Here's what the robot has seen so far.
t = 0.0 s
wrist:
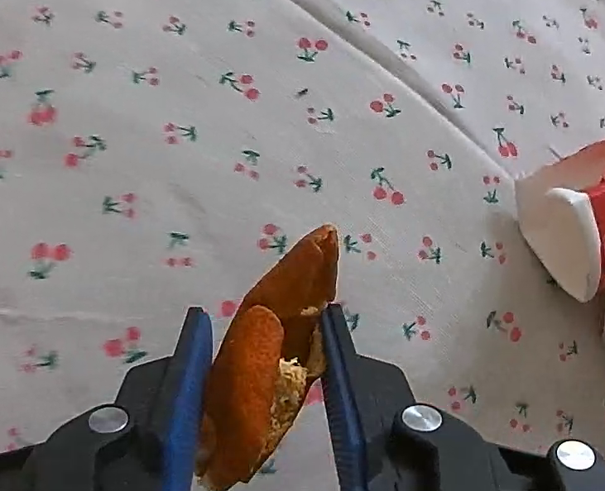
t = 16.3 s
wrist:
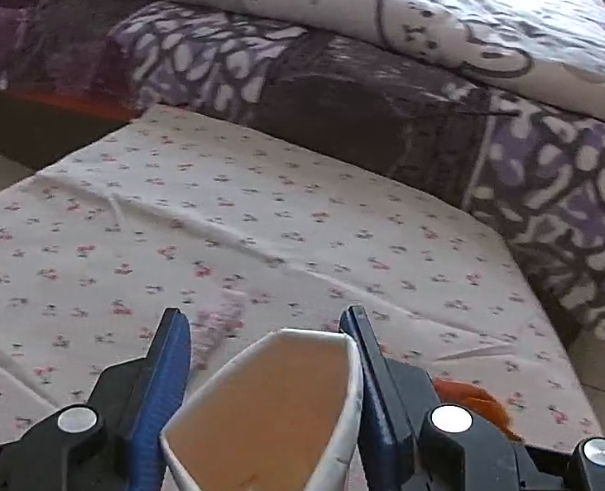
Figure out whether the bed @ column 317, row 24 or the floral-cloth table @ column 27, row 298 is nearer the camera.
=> floral-cloth table
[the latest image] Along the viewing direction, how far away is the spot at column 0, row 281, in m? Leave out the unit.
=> 0.381
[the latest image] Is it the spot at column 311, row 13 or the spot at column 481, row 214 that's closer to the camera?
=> spot at column 481, row 214
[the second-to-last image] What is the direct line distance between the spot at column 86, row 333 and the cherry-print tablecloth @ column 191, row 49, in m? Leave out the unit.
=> 0.133
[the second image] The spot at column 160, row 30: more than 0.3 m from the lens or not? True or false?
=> True.
